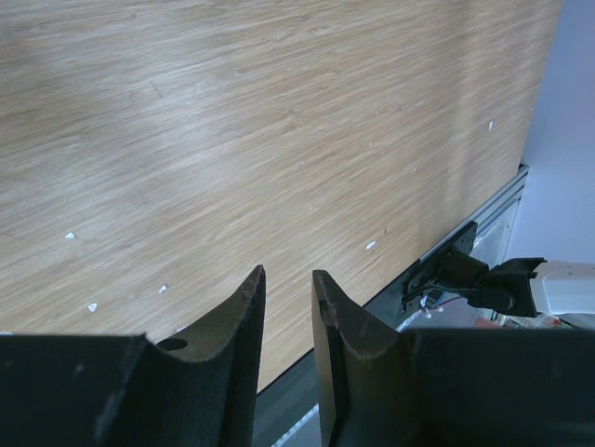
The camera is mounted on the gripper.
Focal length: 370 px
depth at pixel (359, 53) (inches):
12.0
pixel (48, 278) depth (inches):
8.3
pixel (406, 112) distance from lens (inches):
15.0
pixel (278, 218) depth estimate (inches):
12.5
Euclidean pixel (278, 218)–pixel (568, 228) (inches):
27.2
depth to pixel (508, 386) (inches):
1.2
camera range to pixel (568, 228) (inches):
28.5
pixel (211, 134) camera distance (inches):
9.6
